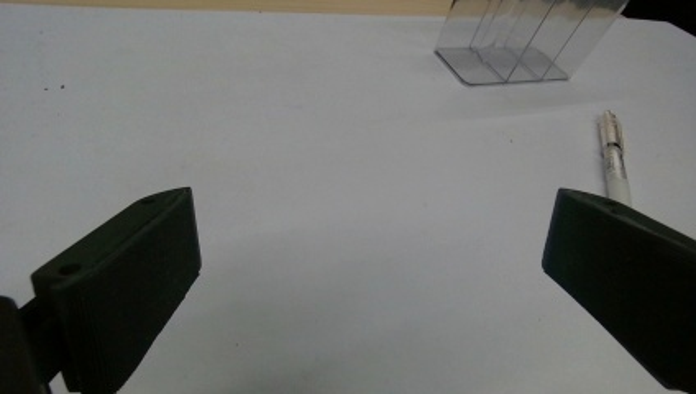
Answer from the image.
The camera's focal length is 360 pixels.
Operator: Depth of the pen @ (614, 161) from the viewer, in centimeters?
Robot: 25.2 cm.
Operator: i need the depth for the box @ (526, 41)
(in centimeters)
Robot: 29.2 cm.
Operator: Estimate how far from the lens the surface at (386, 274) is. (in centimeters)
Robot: 17.2 cm.
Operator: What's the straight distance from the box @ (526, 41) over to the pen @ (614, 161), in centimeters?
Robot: 11.9 cm.
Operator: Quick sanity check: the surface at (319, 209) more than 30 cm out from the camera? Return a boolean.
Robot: False
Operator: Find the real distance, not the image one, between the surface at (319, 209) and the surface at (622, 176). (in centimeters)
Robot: 21.3 cm.
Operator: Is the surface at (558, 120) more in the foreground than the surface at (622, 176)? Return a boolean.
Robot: False
